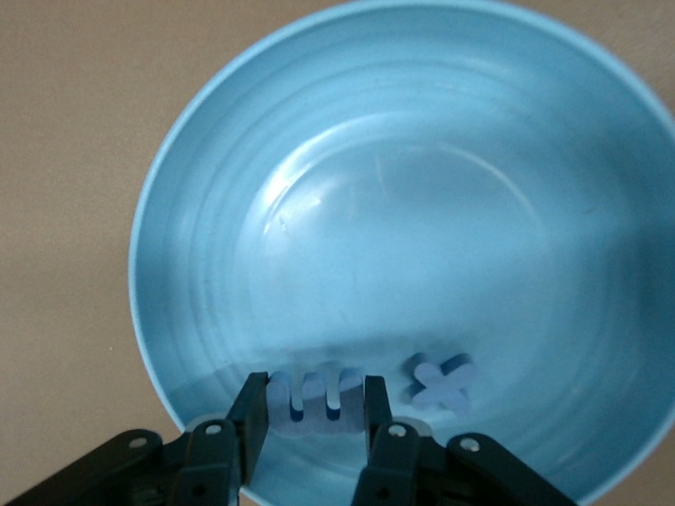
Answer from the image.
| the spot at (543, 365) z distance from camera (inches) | 6.3 |
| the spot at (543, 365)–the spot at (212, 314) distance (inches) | 5.3 |
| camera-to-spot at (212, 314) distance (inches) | 6.7 |
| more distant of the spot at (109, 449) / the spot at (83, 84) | spot at (83, 84) |
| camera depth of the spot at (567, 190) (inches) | 5.7 |
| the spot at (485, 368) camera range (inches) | 6.5 |
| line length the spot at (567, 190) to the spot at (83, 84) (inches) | 7.6 |
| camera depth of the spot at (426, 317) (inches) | 6.4 |
